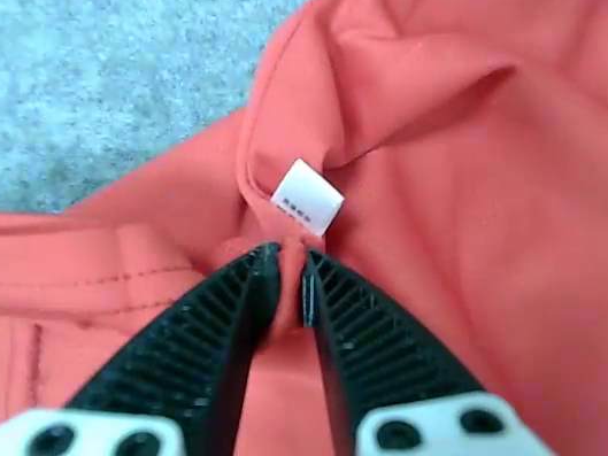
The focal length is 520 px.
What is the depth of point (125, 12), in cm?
13.8
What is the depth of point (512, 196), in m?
0.14
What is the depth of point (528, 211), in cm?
14.5
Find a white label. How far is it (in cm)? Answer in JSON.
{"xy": [306, 199], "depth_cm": 13.3}
